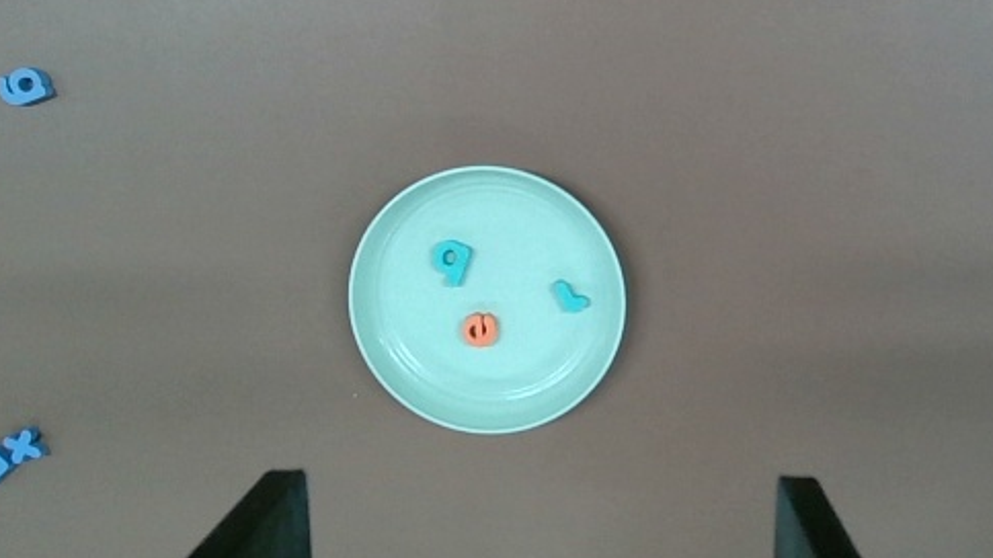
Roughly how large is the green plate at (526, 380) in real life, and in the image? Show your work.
Actual size ≈ 20.0 cm
Edge pixels: (349, 300), (626, 300)
Size in the image = 626 - 349 = 277 px
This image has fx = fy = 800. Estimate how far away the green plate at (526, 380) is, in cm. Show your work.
Depth = focal length × actual size / size in the image = 800 × 20.0 / 277 = 57.8 cm
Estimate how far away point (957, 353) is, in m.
0.592
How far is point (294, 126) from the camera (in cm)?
57.7
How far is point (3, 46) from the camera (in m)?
0.572
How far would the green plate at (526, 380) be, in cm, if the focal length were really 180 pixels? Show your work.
Depth = focal length × actual size / size in the image = 180 × 20.0 / 277 = 13.0 cm
